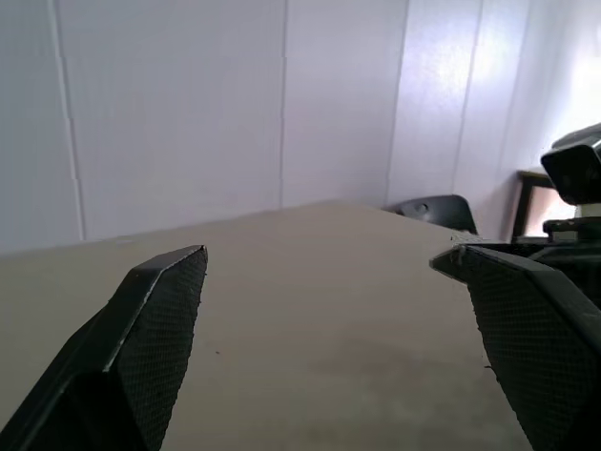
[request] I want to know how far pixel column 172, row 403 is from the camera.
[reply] 7.9 centimeters
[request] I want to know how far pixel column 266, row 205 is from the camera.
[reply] 86.0 centimeters
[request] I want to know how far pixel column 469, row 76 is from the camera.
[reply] 114.9 centimeters
